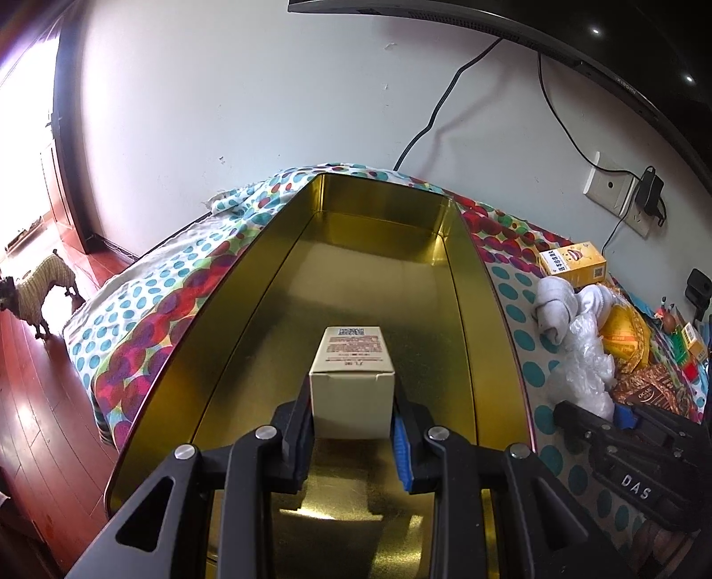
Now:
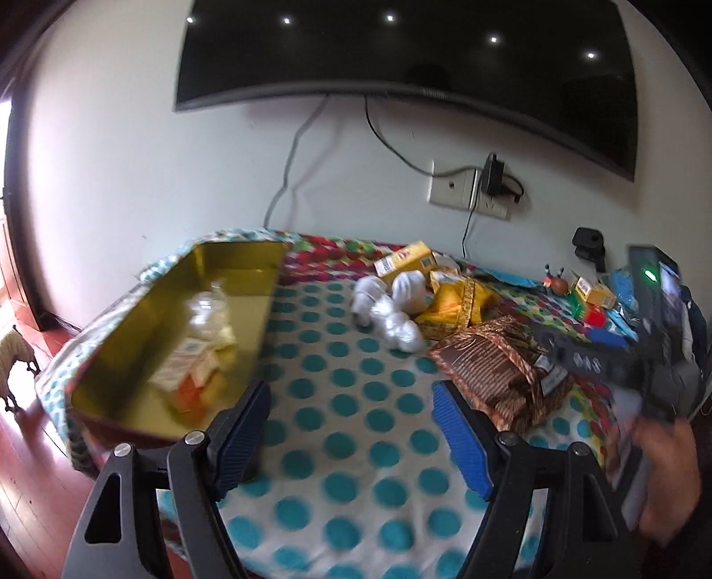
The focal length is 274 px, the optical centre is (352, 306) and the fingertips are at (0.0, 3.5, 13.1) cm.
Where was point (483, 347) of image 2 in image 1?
[662, 406]
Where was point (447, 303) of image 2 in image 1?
[622, 332]
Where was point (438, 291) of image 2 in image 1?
[611, 314]
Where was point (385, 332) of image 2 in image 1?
[581, 360]
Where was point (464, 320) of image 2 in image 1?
[636, 359]
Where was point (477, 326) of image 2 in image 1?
[645, 370]
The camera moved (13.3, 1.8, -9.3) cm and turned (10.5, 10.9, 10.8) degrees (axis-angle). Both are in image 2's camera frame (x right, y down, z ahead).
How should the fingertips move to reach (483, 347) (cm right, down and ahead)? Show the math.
Match in image 1: (662, 406)
Lens distortion: too large to triangulate
Depth ≈ 22.9 cm
Right of the camera ≈ 12.0 cm
Down from the camera ≈ 3.7 cm
From the fingertips = (right, down, depth) - fingertips = (12.0, 3.7, 22.9) - (0.0, 3.5, 13.1) = (12.0, 0.2, 9.8) cm
Is that point where the fingertips would close? no
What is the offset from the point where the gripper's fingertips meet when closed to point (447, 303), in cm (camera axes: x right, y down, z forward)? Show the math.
Match in image 1: (622, 332)
Lens distortion: too large to triangulate
Depth ≈ 31.7 cm
Right of the camera ≈ 11.4 cm
Down from the camera ≈ -0.4 cm
From the fingertips = (right, down, depth) - fingertips = (11.4, -0.4, 31.7) - (0.0, 3.5, 13.1) = (11.4, -3.9, 18.6) cm
Is that point where the fingertips would close? no
